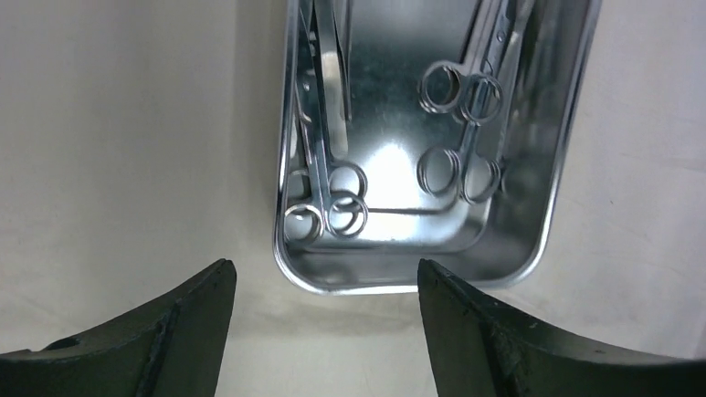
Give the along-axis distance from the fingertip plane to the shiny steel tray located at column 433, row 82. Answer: 13.0 centimeters
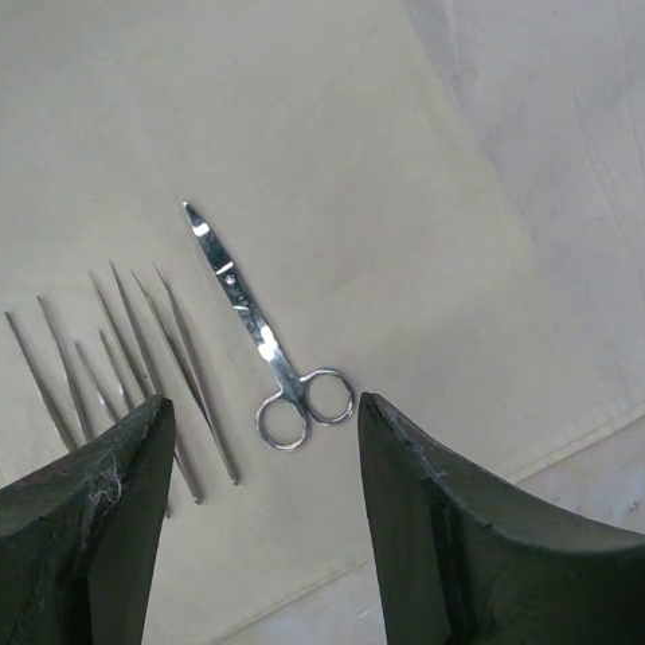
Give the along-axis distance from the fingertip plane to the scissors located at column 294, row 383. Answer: 8.7 centimeters
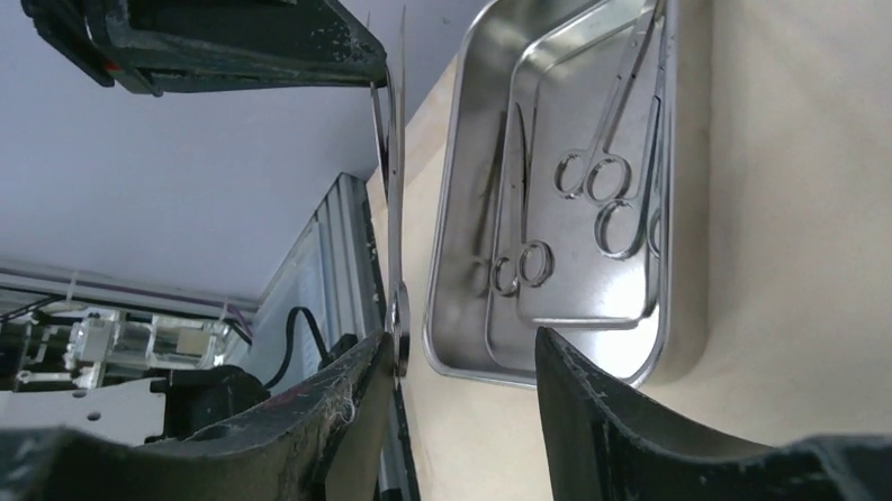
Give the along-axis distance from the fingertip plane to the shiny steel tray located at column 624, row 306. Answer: 6.0 centimeters
